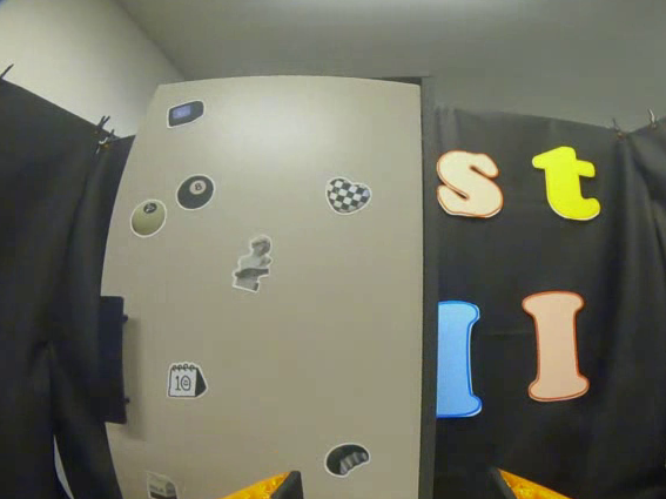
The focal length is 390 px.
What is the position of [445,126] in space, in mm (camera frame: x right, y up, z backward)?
(314, 429, -1034)

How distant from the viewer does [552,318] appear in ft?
2.48

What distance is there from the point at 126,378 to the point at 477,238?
31.46 inches

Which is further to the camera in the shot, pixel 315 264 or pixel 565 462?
pixel 565 462

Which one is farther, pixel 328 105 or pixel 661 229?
pixel 661 229

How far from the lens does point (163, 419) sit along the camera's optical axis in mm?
339

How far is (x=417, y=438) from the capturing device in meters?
0.33

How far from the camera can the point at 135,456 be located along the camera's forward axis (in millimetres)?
322

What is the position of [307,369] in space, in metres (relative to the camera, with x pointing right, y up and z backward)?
(-0.028, -0.134, -0.356)

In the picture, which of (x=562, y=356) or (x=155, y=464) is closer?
(x=155, y=464)

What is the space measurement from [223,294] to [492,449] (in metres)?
0.71

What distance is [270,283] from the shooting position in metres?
0.38

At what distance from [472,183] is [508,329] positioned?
1.434ft

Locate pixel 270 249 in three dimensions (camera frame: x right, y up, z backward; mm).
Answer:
(-65, 1, -388)

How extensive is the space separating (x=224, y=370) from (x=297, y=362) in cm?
7.8

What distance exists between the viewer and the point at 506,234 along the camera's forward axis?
85.9cm

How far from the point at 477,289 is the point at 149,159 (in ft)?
2.38

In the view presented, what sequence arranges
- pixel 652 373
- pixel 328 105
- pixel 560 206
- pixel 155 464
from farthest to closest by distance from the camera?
pixel 560 206 > pixel 652 373 > pixel 328 105 > pixel 155 464

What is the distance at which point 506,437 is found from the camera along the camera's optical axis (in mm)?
673

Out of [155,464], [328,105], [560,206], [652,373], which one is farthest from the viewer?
[560,206]

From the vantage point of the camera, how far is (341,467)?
1.069ft

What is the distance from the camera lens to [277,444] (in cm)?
33.5

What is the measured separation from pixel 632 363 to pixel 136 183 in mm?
1042
